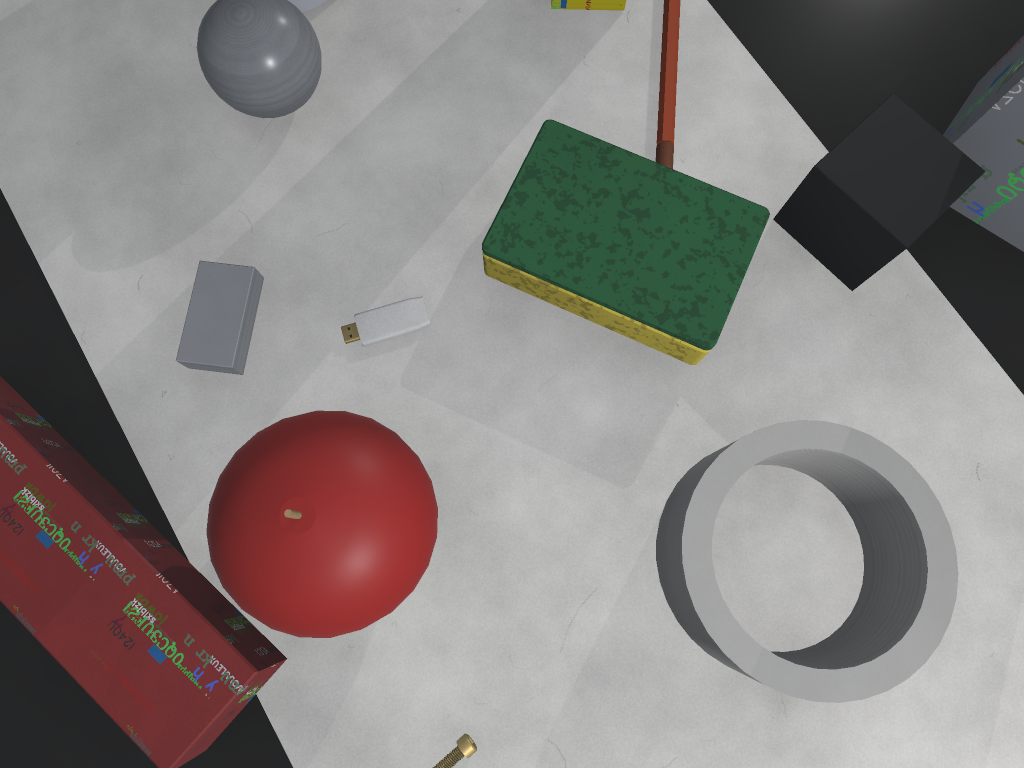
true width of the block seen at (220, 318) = 2.7 cm
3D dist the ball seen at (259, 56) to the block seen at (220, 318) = 11.1 cm
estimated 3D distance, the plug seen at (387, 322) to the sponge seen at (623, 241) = 10.8 cm
